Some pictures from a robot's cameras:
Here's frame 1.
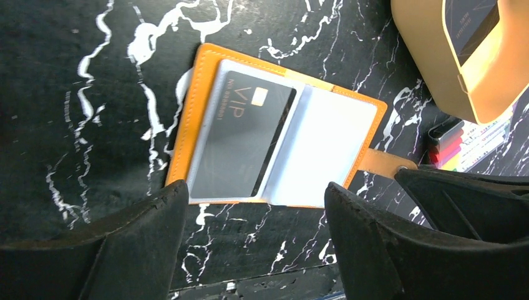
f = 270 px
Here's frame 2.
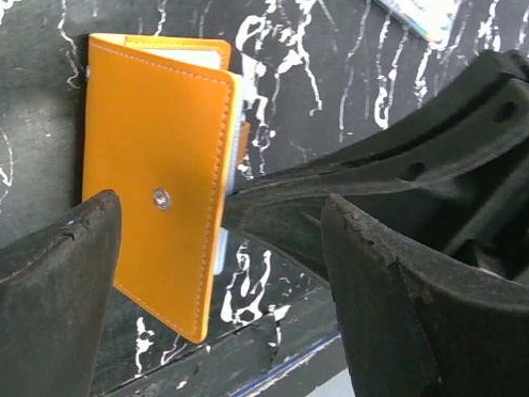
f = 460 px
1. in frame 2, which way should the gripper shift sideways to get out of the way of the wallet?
Right.
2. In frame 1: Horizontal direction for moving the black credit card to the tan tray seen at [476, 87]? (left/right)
Right.
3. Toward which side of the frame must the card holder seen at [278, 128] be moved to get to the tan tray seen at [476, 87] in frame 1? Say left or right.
Right.
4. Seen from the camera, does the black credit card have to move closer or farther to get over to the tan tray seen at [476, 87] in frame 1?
Farther.
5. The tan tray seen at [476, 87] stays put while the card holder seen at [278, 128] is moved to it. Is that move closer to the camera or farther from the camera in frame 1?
Farther.
